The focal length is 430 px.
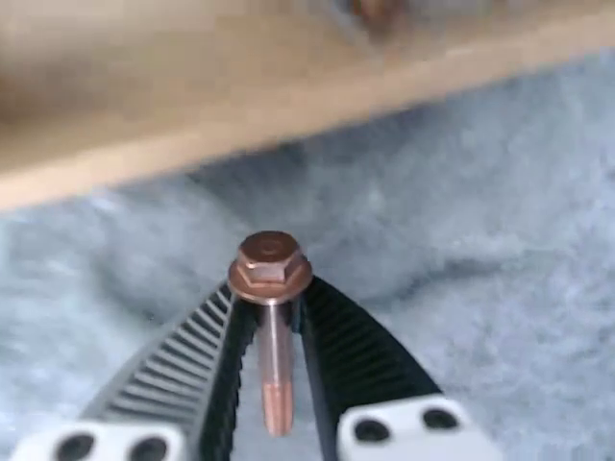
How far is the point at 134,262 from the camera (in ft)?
0.398

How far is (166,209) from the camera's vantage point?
0.373 ft

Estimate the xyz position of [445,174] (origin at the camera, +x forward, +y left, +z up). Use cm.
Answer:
(10.8, -3.4, 1.5)

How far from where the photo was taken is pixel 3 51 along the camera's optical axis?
0.098 m

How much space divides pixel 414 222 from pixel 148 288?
7.7 centimetres

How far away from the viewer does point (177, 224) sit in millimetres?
116

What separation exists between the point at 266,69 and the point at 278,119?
4.0cm

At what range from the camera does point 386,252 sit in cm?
11.9

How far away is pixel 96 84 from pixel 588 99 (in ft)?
0.369

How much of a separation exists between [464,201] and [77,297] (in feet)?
0.364

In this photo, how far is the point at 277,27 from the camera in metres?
0.095

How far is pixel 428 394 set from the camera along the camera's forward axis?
0.083 meters

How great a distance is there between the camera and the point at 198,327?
4.00 inches

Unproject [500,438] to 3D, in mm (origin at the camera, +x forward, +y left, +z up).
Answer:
(151, -67, -71)

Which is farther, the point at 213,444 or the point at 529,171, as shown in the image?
the point at 529,171

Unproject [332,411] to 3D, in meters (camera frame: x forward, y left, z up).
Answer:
(0.081, -0.005, -0.033)

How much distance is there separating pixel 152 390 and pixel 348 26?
85 millimetres

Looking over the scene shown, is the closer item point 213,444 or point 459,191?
point 213,444

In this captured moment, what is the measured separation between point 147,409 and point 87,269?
0.190 ft

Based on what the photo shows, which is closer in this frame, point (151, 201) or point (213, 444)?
point (213, 444)

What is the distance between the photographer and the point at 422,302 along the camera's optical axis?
126mm
